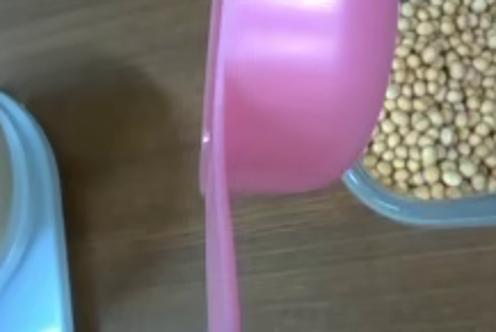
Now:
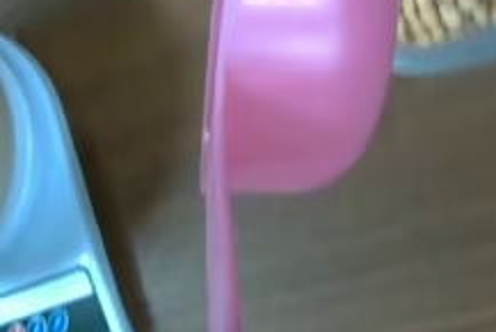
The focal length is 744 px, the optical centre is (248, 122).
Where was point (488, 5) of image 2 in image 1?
[486, 172]
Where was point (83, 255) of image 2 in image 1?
[51, 331]
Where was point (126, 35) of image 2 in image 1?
[134, 124]
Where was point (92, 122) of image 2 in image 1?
[84, 201]
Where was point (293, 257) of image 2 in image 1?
out of view
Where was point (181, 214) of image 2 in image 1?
[156, 308]
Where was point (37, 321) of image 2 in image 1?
out of view
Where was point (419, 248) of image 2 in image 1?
out of view
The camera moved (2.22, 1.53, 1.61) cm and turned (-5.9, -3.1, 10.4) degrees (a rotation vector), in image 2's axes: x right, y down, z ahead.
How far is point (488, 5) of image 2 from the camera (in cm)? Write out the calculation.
Same point in image 1: (486, 172)
Lens distortion: small
Corrected for the turn = (486, 172) rotated by (5.9, 3.1, -10.4) degrees = (530, 48)
Shift in y = 48 - 5 = 43 px
Pixels from centre = 48 - 122 = -74 px
Depth = (focal length · move down - pixels from centre · move ahead) / shift = (744 · 1.53 - (-74) · 1.61) / 43 = (1138.32 - (-119.14)) / 43 = 1257.46 / 43 = 29.2 cm
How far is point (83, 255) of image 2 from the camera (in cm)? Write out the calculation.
Same point in image 1: (51, 331)
Lens distortion: small
Corrected for the turn = (51, 331) rotated by (5.9, 3.1, -10.4) degrees = (130, 276)
Shift in x = 130 - 83 = 47 px
Pixels from centre = 130 - 248 = -118 px
Depth = (focal length · move right - pixels from centre · move ahead) / shift = (744 · 2.22 - (-118) · 1.61) / 47 = (1651.68 - (-189.98)) / 47 = 1841.66 / 47 = 39.2 cm
